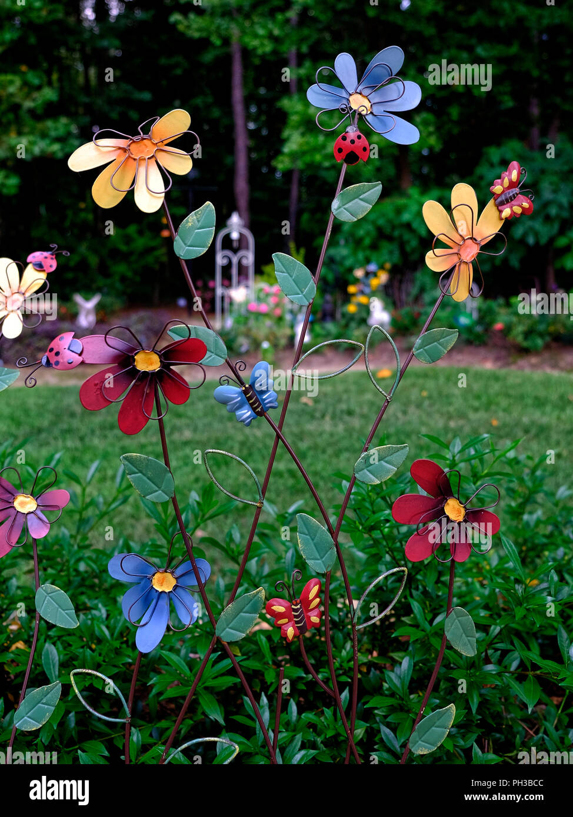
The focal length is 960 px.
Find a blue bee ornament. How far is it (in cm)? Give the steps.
Pixel: (249, 395)
Edge pixels: (223, 404), (272, 383)
Apparent size = √((272 − 223)² + (404 − 383)²) = 53 px
Actual size ≈ 6.1 cm
Depth = focal length × actual size / apparent size = 960 × 6.1 / 53 = 110.5 cm
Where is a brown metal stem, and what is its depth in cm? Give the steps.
Pixel: (201, 585)
Edge pixels: (155, 389), (273, 762)
Apparent size = √((273 − 155)² + (762 − 389)²) = 391 px
Actual size ≈ 45.7 cm
Depth = focal length × actual size / apparent size = 960 × 45.7 / 391 = 112.2 cm
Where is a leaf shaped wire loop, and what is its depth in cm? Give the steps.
Pixel: (367, 362)
Edge pixels: (376, 324), (389, 400)
Apparent size = √((389 − 376)² + (400 − 324)²) = 77 px
Actual size ≈ 9.3 cm
Depth = focal length × actual size / apparent size = 960 × 9.3 / 77 = 115.9 cm
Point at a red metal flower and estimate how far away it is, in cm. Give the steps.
Pixel: (138, 375)
Edge pixels: (79, 389), (202, 358)
Apparent size = √((202 − 79)² + (389 − 358)²) = 127 px
Actual size ≈ 14.2 cm
Depth = focal length × actual size / apparent size = 960 × 14.2 / 127 = 107.3 cm
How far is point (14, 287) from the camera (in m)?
1.260
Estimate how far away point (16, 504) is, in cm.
115.7
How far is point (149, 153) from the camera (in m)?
1.095
